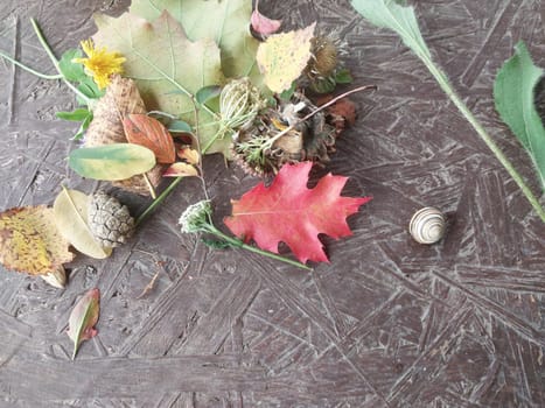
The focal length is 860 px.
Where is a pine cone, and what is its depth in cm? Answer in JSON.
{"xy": [109, 220], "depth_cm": 47.3}
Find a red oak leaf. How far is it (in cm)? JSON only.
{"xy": [294, 212], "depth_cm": 46.6}
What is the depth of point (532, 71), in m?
0.464
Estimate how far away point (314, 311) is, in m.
0.475
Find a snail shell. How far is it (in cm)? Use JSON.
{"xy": [427, 225], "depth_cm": 45.7}
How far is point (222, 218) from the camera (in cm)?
48.7
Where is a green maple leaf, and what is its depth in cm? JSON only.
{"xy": [166, 67], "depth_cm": 47.9}
